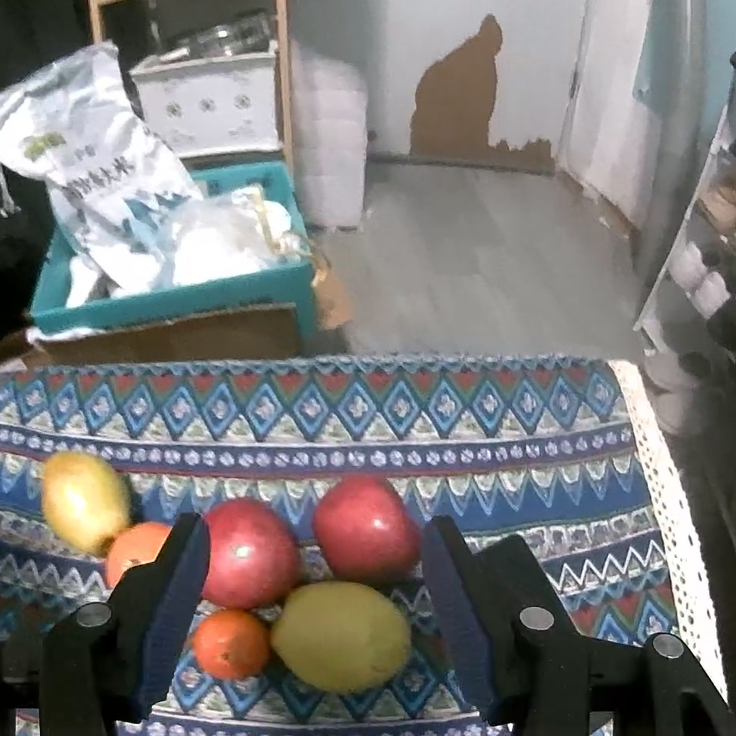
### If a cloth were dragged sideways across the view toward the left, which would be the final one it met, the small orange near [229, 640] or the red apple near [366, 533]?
the small orange

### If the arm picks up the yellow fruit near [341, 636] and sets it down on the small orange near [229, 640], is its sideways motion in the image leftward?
yes

